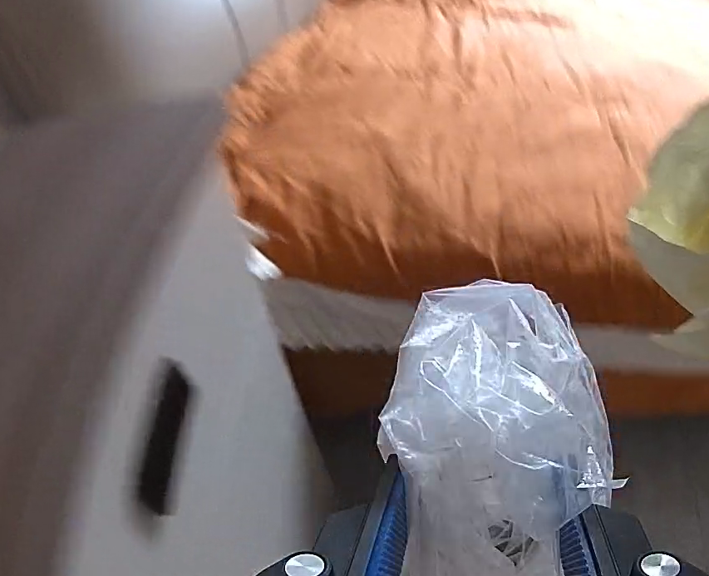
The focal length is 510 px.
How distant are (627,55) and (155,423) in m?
1.147

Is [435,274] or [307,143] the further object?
[307,143]

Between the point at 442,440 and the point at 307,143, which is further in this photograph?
the point at 307,143

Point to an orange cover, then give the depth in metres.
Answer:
[558,85], 0.817 metres

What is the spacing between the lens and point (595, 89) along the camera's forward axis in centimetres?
81.3

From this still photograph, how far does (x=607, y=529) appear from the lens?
7.4 centimetres

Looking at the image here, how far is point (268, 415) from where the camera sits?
0.420m

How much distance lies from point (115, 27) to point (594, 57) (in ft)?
2.946

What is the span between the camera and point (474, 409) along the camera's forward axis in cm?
9.7

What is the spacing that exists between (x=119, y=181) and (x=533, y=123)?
0.659 meters

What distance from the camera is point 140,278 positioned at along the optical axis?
18.6 cm

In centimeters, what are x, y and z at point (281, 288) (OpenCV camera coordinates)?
(-8.5, 0.0, 59.0)

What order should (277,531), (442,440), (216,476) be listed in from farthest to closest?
(277,531)
(216,476)
(442,440)

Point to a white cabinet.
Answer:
[17,376]

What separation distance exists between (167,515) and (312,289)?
1.247ft

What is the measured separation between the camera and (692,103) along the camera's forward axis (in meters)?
0.802

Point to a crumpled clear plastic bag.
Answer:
(494, 450)

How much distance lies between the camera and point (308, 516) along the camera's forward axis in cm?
55.2

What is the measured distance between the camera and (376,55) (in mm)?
890

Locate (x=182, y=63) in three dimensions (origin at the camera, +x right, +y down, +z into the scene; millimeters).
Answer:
(-229, -282, 579)
